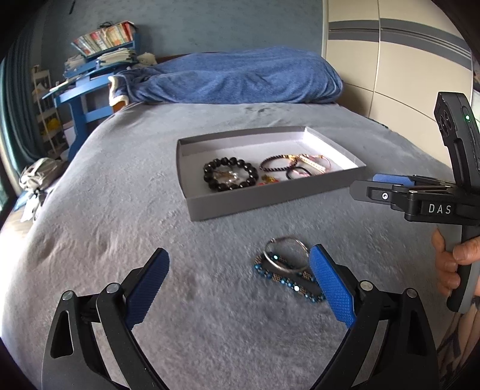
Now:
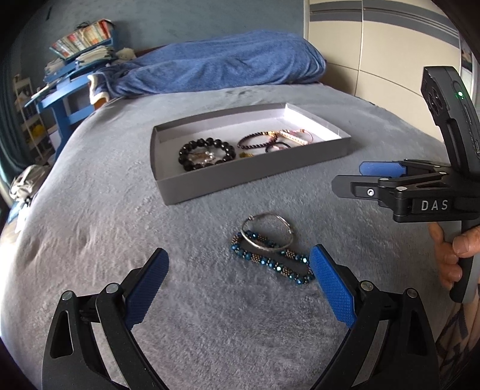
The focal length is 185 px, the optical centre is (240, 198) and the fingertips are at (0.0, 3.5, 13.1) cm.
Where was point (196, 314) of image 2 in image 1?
[220, 326]
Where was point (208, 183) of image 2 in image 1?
[233, 204]
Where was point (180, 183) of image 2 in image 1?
[207, 203]
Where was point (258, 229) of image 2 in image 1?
[279, 251]
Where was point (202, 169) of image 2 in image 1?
[229, 192]
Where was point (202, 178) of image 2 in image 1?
[228, 200]
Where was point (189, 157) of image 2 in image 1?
[214, 175]
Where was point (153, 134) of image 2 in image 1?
[177, 148]
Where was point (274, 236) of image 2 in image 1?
[293, 258]
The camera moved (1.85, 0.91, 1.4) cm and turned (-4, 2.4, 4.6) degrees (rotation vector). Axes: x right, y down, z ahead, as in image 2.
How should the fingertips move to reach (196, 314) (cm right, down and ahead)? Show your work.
Same point in image 1: (220, 326)
Lens distortion: too large to triangulate
Depth: about 11.1 cm
Right of the camera: about -3.2 cm
Down from the camera: about 8.3 cm
From the fingertips = (right, down, depth) - fingertips = (-3.2, 8.3, 11.1) - (0.0, 3.5, 13.1) = (-3.2, 4.8, -2.0) cm
Between the fingers? no
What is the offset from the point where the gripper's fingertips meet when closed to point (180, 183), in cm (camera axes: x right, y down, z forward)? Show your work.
Same point in image 1: (207, 203)
Lens distortion: too large to triangulate
Depth: about 18.0 cm
Right of the camera: about -6.0 cm
Down from the camera: about -1.5 cm
From the fingertips = (right, down, depth) - fingertips = (-6.0, -1.5, 18.0) - (0.0, 3.5, 13.1) = (-6.0, -5.0, 4.9) cm
Between the fingers? no
